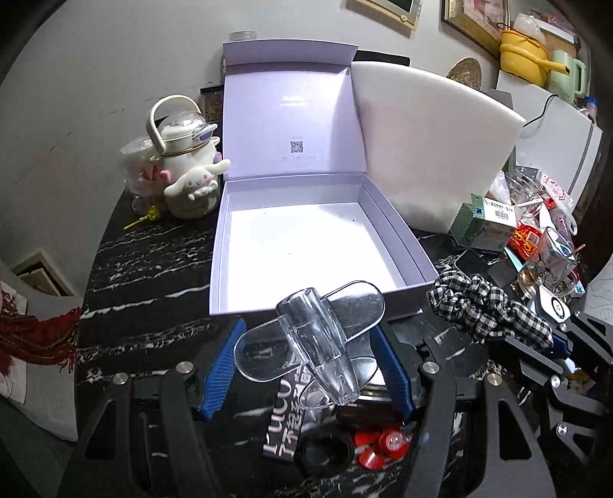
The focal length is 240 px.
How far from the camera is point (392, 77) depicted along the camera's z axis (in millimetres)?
240

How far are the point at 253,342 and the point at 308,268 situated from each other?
188 mm

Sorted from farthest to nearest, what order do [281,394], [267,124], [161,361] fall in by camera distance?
[267,124] > [161,361] > [281,394]

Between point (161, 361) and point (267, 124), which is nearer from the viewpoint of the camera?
point (161, 361)

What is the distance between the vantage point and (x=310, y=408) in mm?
163

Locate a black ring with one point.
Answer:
(326,452)

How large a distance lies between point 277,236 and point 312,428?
24.1 centimetres

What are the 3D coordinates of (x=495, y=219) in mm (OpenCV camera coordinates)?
(300, -63, 277)

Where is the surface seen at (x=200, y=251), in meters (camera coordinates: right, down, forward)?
(-0.144, -0.011, 0.300)

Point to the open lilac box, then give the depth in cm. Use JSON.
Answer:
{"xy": [307, 234], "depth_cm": 32.8}

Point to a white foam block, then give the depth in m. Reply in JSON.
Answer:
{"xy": [429, 149], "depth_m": 0.277}

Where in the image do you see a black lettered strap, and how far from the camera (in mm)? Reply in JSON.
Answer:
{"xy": [284, 425], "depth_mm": 150}

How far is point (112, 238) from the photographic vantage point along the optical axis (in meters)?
0.310

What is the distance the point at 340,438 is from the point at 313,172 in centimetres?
33.4

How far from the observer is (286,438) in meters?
0.143

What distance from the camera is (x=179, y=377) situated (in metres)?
0.067

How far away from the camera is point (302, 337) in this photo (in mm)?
100

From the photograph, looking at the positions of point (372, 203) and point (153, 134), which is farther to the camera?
point (372, 203)

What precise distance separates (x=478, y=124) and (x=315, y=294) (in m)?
0.317

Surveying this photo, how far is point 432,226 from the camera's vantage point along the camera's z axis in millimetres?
350

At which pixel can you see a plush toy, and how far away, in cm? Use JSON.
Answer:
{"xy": [190, 175], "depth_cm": 27.1}

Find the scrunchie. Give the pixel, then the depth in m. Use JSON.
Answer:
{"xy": [487, 310], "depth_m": 0.100}

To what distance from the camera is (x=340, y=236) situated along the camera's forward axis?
329mm
